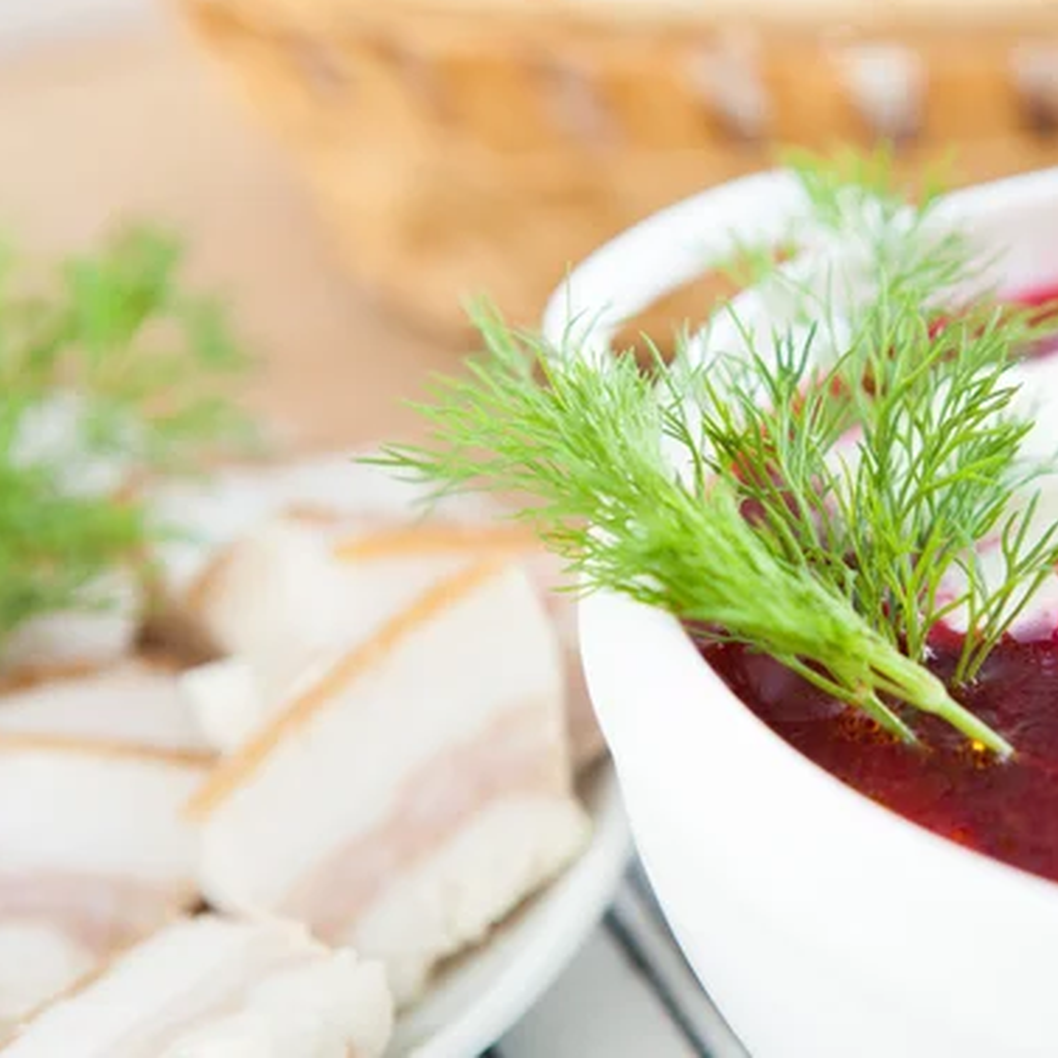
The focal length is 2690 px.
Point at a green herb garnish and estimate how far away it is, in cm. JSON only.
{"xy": [787, 467], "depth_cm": 24.2}
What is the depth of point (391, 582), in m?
0.309
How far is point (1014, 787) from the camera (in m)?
0.225
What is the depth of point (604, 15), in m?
0.346
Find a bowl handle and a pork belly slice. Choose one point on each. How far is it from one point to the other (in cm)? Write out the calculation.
Bowl handle: pixel (669, 256), depth ≈ 27.4 cm
Pork belly slice: pixel (408, 781), depth ≈ 28.4 cm
Difference in the image plane ≈ 6.1 cm
Depth difference = 28.4 − 27.4 = 1.0 cm
Total distance = √(difference in the image plane² + depth difference²) = √(6.1² + 1.0²) = 6.2 cm
